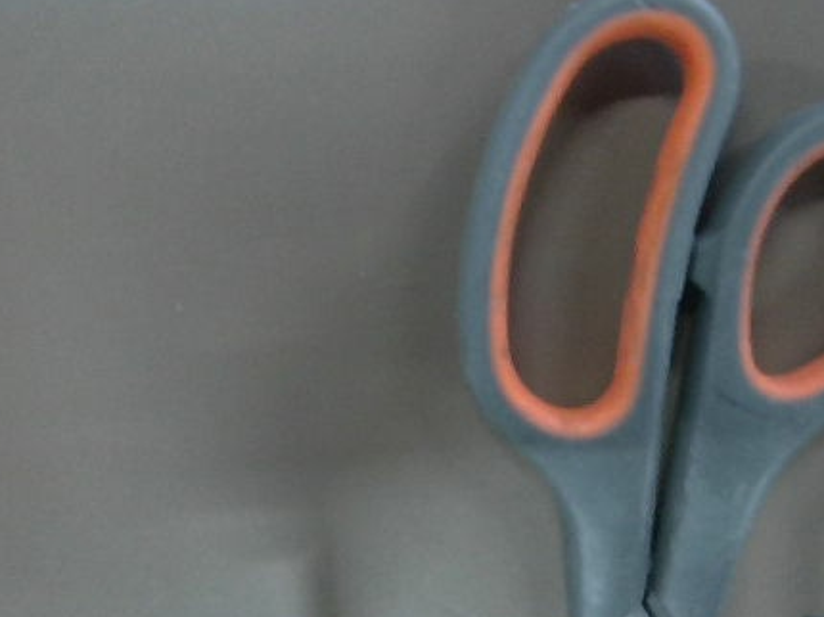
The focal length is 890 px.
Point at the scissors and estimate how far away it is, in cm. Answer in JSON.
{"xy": [658, 478], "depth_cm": 14.5}
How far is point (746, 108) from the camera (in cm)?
14.4
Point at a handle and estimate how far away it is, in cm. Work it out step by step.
Position in the image: (598, 449)
Opposite edges: (462, 287), (672, 325)
Span in the image = sqrt((672 - 462)**2 + (325 - 287)**2) = 213 px
Actual span ~ 3.4 cm
Distance from the camera = focal length * actual span / span in the image = 890 * 3.4 / 213 = 14.2 cm
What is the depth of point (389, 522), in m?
0.151
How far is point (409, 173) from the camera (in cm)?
14.3
